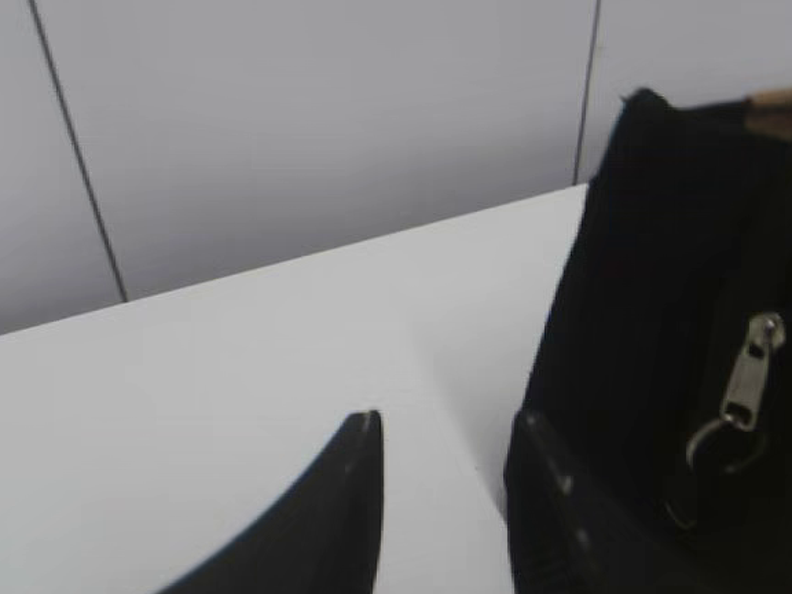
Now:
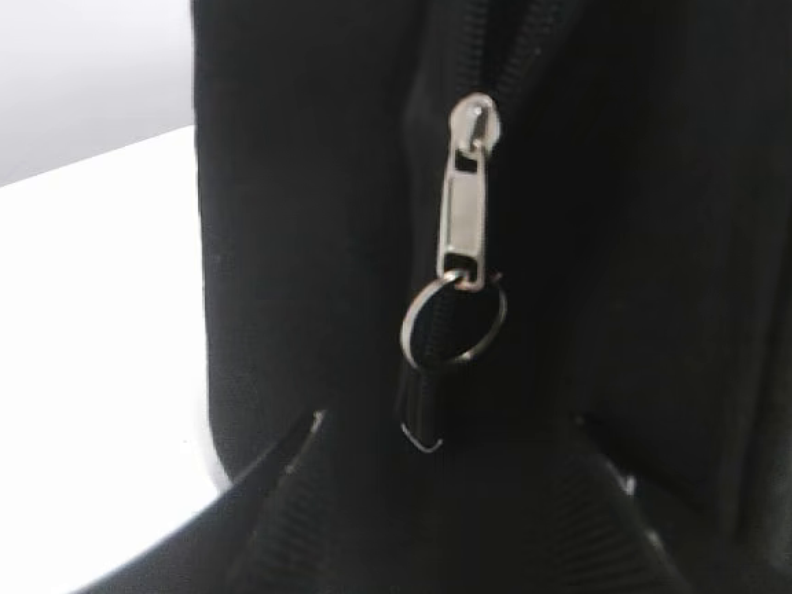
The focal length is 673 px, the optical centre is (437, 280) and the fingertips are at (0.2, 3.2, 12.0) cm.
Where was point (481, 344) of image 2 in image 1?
[743, 464]
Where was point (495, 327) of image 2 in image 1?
[755, 455]
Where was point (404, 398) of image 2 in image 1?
[674, 487]
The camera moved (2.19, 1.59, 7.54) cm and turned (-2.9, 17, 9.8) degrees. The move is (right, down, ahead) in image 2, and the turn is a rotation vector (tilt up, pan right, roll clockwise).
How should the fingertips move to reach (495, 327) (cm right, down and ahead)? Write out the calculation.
Match in image 1: (755, 455)
Lens distortion: too large to triangulate
Estimated depth ≈ 12.7 cm
Right of the camera = (x − centre x) × depth ÷ focal length = (495 − 437) × 12.7 ÷ 673 = 1.1 cm
Down from the camera = (y − centre y) × depth ÷ focal length = (327 − 280) × 12.7 ÷ 673 = 0.9 cm
From the fingertips = (right, down, depth) − fingertips = (1.1, 0.9, 12.7) − (0.2, 3.2, 12.0) = (0.9, -2.3, 0.7) cm
Is that point where the fingertips would close? no
